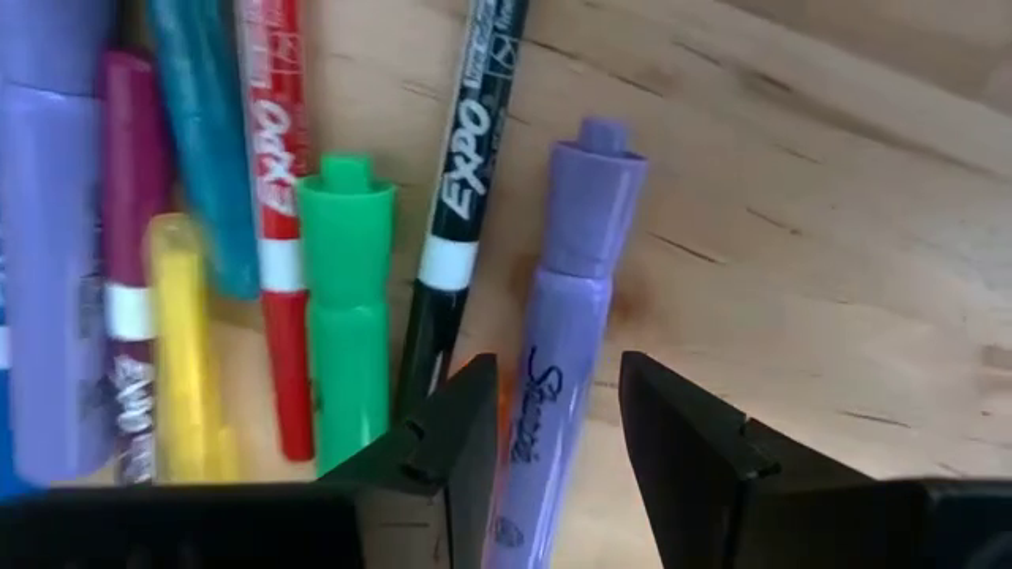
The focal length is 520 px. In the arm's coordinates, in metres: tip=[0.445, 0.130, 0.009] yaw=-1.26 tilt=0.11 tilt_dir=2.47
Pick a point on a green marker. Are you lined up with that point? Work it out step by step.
Green marker: pixel (350, 301)
Spot straight below the gripper: (566, 371)
Error right in the picture ~ -0.043 m
Error up in the picture ~ 0.016 m
Picture right, in the arm's axes = (cos(yaw), sin(yaw)) = (cos(-1.26), sin(-1.26)) = (0.306, -0.952)
Picture up, in the arm's axes = (-sin(yaw), cos(yaw)) = (0.952, 0.306)
Move = error right * picture right + error up * picture up = -0.043 * (0.306, -0.952) + 0.016 * (0.952, 0.306) = (0.002, 0.046) m
Target = tip + move = (0.445, 0.130) + (0.002, 0.046) = (0.447, 0.176) m
Length of the move = sqrt(0.002**2 + 0.046**2) = 0.046 m
Lined up (within 0.02 m)? 0.046 >= 0.02, so no
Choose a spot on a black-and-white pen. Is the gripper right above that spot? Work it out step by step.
Black-and-white pen: pixel (459, 206)
Spot straight below the gripper: (566, 371)
Error right in the picture ~ -0.022 m
Error up in the picture ~ 0.034 m
Picture right, in the arm's axes = (cos(yaw), sin(yaw)) = (cos(-1.26), sin(-1.26)) = (0.306, -0.952)
Picture up, in the arm's axes = (-sin(yaw), cos(yaw)) = (0.952, 0.306)
Move = error right * picture right + error up * picture up = -0.022 * (0.306, -0.952) + 0.034 * (0.952, 0.306) = (0.026, 0.031) m
Target = tip + move = (0.445, 0.130) + (0.026, 0.031) = (0.471, 0.161) m
Length of the move = sqrt(0.026**2 + 0.031**2) = 0.040 m
Lined up (within 0.02 m)? 0.040 >= 0.02, so no
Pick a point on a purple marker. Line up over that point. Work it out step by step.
Purple marker: pixel (552, 348)
Spot straight below the gripper: (566, 371)
Error right in the picture ~ -0.003 m
Error up in the picture ~ 0.006 m
Picture right, in the arm's axes = (cos(yaw), sin(yaw)) = (cos(-1.26), sin(-1.26)) = (0.306, -0.952)
Picture up, in the arm's axes = (-sin(yaw), cos(yaw)) = (0.952, 0.306)
Move = error right * picture right + error up * picture up = -0.003 * (0.306, -0.952) + 0.006 * (0.952, 0.306) = (0.005, 0.005) m
Target = tip + move = (0.445, 0.130) + (0.005, 0.005) = (0.450, 0.135) m
Length of the move = sqrt(0.005**2 + 0.005**2) = 0.007 m
Lined up already (within 0.02 m)? 0.007 < 0.02, so yes
